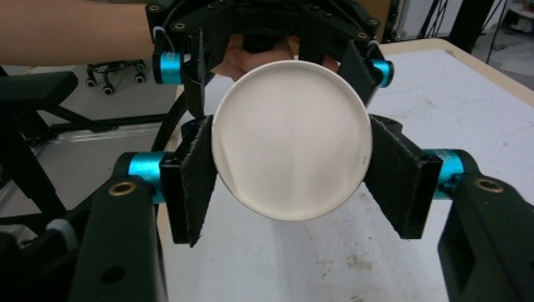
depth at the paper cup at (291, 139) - 9.9 cm
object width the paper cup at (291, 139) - 5.5 cm
